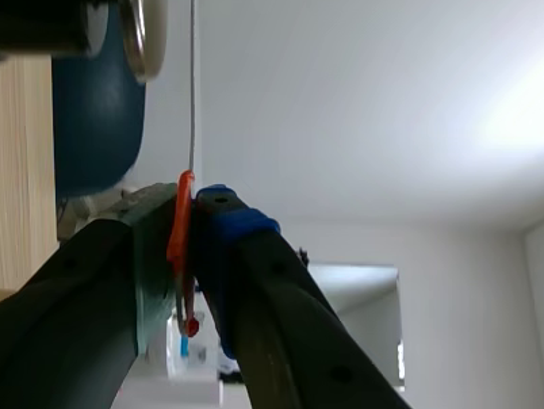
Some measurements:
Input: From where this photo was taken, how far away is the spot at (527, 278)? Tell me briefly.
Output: In this image, the depth of the spot at (527, 278) is roughly 260 cm.
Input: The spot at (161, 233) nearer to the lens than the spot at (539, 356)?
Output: yes
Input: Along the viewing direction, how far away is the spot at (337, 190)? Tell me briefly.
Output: The spot at (337, 190) has a depth from the camera of 227 cm.
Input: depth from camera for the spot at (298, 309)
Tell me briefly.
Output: From the lens, the spot at (298, 309) is about 8 cm away.
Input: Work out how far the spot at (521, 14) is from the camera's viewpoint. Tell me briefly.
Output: In camera coordinates, the spot at (521, 14) has a depth of 128 cm.
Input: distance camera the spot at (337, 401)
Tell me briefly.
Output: From the viewpoint of this photo, the spot at (337, 401) is 6 cm away.
